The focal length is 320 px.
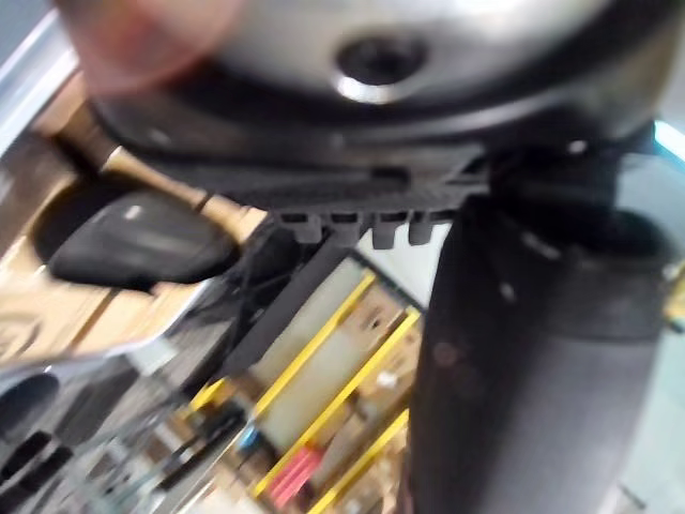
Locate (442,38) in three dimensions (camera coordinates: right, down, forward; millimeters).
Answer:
(11, -29, 40)

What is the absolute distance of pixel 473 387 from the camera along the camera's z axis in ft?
0.173

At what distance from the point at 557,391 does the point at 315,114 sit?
53mm

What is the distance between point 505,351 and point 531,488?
24 millimetres

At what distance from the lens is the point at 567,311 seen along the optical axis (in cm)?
4.3

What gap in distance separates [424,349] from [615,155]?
0.044m

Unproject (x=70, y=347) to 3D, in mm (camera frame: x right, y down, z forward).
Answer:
(-393, 99, 436)

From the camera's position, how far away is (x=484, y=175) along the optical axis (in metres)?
0.053

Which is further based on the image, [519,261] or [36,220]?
[36,220]

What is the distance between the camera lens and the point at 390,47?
0.133 ft

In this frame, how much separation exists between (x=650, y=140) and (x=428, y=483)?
68mm

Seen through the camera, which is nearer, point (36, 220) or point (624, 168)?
point (624, 168)

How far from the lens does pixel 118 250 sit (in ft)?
1.263

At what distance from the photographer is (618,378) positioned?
45 mm

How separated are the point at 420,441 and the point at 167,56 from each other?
7.7 centimetres

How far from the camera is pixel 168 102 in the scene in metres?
0.046

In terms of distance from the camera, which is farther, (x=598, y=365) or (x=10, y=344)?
(x=10, y=344)

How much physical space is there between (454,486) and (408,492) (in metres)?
0.017

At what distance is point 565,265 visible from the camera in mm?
43

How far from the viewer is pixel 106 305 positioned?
0.433 metres

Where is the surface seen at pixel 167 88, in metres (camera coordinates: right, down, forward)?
(-0.027, -0.026, 0.045)
